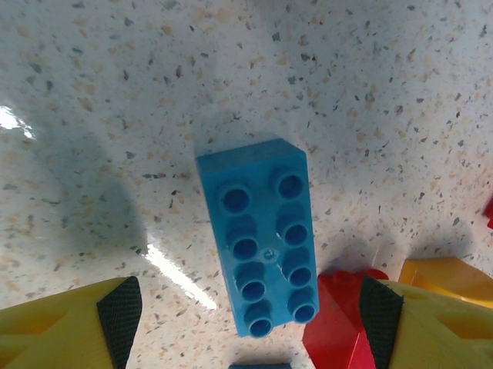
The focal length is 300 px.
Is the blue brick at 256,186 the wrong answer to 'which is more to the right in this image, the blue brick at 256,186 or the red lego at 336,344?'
yes

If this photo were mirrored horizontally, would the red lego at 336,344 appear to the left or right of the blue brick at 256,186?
left

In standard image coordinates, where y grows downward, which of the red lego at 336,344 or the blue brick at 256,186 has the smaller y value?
the blue brick

